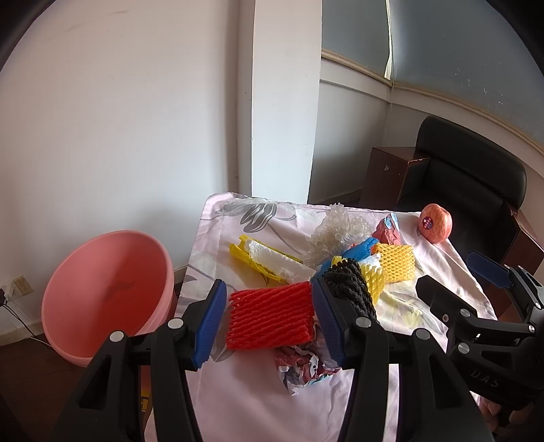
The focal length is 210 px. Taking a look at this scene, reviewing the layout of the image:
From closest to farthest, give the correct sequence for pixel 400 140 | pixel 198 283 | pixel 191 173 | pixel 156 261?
pixel 198 283 < pixel 156 261 < pixel 191 173 < pixel 400 140

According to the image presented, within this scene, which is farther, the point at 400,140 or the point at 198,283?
the point at 400,140

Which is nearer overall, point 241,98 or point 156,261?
point 156,261

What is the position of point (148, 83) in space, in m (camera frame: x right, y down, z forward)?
(-0.346, -0.418, 0.405)

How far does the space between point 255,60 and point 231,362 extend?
0.670 m

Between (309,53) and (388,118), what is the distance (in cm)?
113.1

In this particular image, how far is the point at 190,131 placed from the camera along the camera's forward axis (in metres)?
0.569

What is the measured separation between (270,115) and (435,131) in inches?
41.02

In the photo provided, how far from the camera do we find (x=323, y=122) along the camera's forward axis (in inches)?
39.51

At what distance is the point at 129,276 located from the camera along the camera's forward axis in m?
0.316

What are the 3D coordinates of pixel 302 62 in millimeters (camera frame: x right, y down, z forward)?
(103, -553, 517)

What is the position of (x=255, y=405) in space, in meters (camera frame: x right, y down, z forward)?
(-0.014, 0.156, 0.139)

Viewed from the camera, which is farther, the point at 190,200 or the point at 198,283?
the point at 190,200

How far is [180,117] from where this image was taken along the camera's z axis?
0.525m

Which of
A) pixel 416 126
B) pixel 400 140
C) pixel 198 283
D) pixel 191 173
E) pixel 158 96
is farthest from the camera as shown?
pixel 400 140

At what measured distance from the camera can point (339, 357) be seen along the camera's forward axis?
6.7 centimetres

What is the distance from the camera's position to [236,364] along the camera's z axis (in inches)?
6.83

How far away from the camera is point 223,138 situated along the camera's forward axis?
2.124ft

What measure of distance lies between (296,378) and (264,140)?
0.627 metres

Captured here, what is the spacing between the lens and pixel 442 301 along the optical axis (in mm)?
95

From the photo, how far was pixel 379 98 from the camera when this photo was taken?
1.083 metres

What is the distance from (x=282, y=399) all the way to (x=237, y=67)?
30.67 inches

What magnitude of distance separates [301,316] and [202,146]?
626mm
